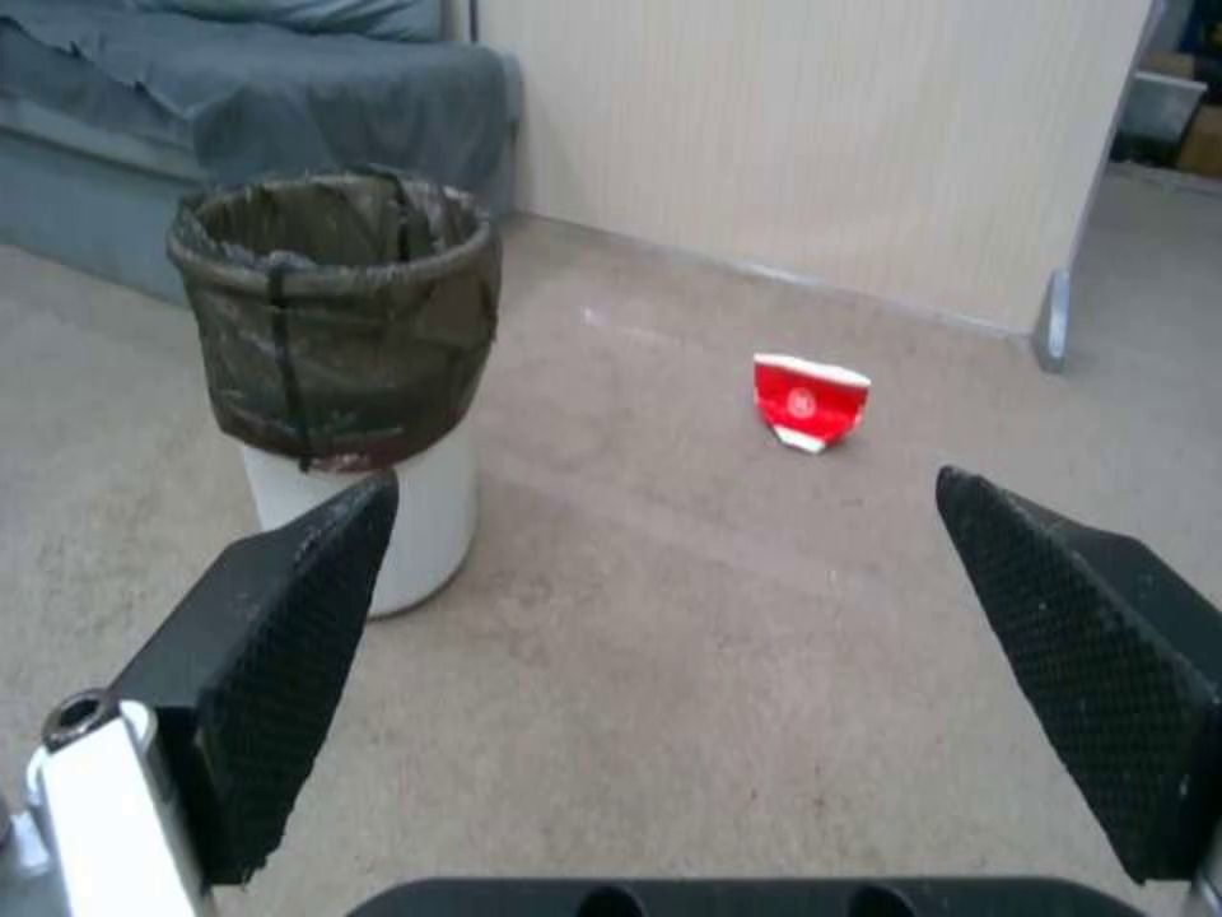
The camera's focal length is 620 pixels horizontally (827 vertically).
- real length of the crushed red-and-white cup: 5.4 in
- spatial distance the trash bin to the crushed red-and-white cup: 23.7 in
